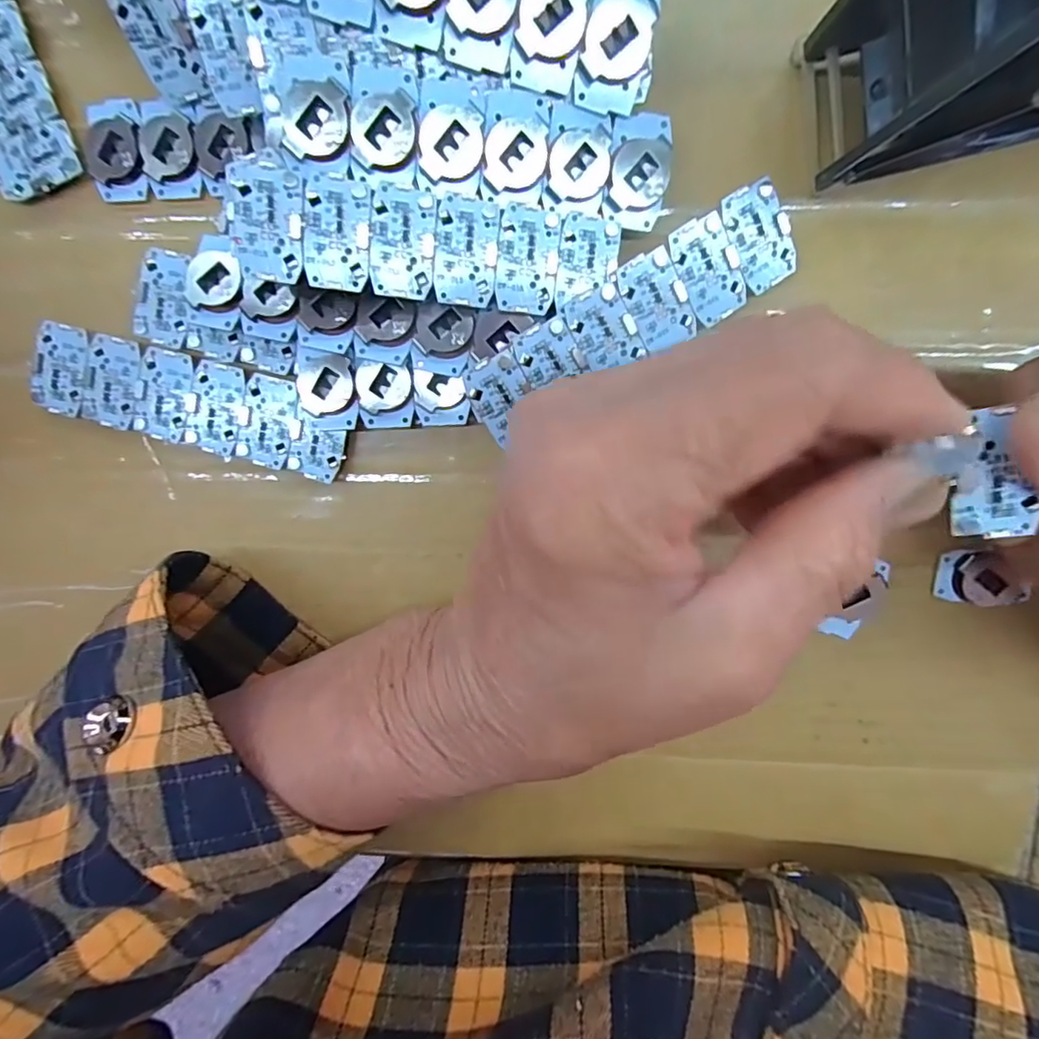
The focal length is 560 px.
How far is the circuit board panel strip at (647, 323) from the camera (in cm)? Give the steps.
Opposite edges: (480, 421), (787, 216)
Physical size ≈ 11.2 cm
Size in the image = √((787 - 480)² + (421 - 216)²) = 369 px
Distance from the camera = focal length × physical size / size in the image = 560 × 11.2 / 369 = 17.0 cm
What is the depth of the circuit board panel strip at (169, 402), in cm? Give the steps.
Opposite edges: (33, 359), (347, 444)
Physical size ≈ 10.9 cm
Size in the image = √((347 - 33)² + (444 - 359)²) = 325 px
Distance from the camera = focal length × physical size / size in the image = 560 × 10.9 / 325 = 18.8 cm
